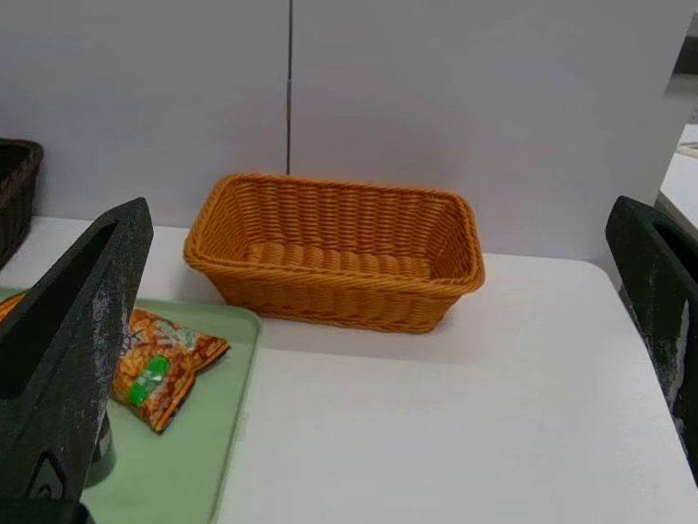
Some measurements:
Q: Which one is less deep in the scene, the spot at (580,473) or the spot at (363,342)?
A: The spot at (580,473).
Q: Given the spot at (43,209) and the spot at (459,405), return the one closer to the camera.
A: The spot at (459,405).
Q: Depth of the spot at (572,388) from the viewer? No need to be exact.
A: 58 cm.
